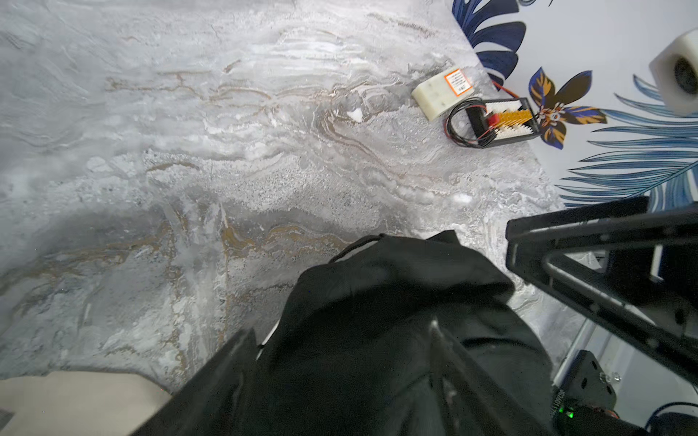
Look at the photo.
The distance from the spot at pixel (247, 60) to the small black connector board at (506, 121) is 37.1 centimetres.
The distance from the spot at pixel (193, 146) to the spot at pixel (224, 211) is 6.4 centimetres.
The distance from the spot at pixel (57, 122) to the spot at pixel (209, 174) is 11.4 centimetres.
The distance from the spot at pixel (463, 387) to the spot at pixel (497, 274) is 13.5 centimetres.
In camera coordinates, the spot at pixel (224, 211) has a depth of 22.1 centimetres.
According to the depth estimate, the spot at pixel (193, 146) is 22.5 centimetres from the camera.
